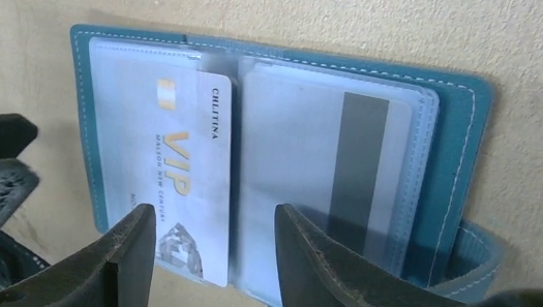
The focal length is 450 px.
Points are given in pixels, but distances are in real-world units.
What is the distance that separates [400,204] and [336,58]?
1.86 inches

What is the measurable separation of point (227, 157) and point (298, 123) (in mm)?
31

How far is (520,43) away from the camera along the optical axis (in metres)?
0.114

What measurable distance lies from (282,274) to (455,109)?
6.5 centimetres

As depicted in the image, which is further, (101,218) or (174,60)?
(101,218)

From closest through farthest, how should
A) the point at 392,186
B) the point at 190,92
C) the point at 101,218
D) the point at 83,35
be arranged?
the point at 392,186, the point at 190,92, the point at 83,35, the point at 101,218

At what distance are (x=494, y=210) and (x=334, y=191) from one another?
4.5cm

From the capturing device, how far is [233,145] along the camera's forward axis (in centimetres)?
16.3

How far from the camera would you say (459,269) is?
138mm

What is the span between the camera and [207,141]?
0.163 m

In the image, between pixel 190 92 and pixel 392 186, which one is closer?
pixel 392 186

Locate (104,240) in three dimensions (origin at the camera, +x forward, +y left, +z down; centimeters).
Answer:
(10.5, 4.1, 2.1)

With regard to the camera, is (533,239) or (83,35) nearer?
(533,239)

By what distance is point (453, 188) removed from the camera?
0.428 ft

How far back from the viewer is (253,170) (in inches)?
6.38

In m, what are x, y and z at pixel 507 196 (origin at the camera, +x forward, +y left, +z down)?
(0.127, -0.062, 0.012)

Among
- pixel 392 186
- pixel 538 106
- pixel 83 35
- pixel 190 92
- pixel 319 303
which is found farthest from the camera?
pixel 83 35

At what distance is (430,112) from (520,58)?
0.076ft

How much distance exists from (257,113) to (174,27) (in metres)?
0.049

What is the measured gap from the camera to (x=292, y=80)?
0.143 meters

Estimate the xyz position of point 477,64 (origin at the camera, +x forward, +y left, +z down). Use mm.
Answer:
(120, -51, -22)

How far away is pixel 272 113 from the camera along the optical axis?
0.151 metres

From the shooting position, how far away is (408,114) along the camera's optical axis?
128mm
